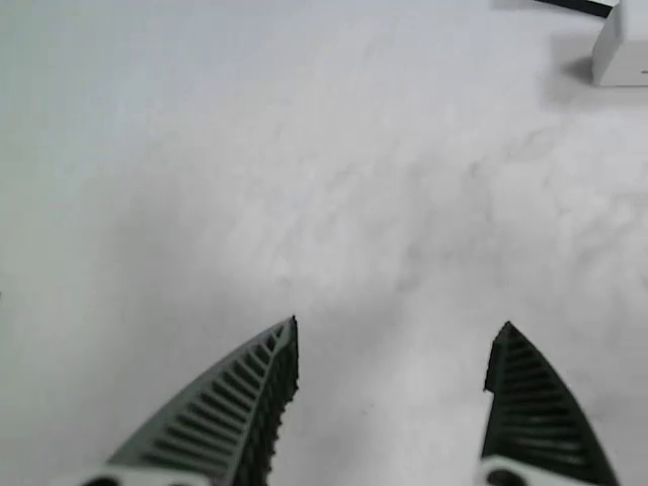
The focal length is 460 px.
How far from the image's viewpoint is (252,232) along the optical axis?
17.0 centimetres

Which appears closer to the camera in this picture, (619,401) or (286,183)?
(619,401)

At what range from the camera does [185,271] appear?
0.168m

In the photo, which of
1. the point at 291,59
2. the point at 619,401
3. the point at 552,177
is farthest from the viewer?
the point at 291,59

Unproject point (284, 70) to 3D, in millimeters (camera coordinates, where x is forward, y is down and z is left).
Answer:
(191, -69, 12)

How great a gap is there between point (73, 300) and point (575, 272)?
0.576 feet

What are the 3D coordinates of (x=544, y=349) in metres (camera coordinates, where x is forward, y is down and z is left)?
(0.145, 0.035, -0.072)

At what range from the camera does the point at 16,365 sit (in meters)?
0.165

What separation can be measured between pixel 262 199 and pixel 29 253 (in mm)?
93

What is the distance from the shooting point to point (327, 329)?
155mm

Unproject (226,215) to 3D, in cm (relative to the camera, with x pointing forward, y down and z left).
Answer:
(17.3, -0.8, 3.3)

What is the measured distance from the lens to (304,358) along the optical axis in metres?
0.153

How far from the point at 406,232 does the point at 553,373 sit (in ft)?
0.244

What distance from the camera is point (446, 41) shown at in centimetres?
18.5

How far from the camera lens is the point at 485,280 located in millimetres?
154

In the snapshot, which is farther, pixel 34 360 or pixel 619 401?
pixel 34 360

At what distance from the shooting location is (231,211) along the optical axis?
0.174m

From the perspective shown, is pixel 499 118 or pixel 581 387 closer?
pixel 581 387

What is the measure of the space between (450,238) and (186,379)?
0.102m

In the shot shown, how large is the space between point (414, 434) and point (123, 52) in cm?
19.4

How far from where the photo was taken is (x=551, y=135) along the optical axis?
0.548 feet

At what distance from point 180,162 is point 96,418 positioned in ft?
0.318

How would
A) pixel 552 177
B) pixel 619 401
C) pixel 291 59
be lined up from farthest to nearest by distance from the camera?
1. pixel 291 59
2. pixel 552 177
3. pixel 619 401
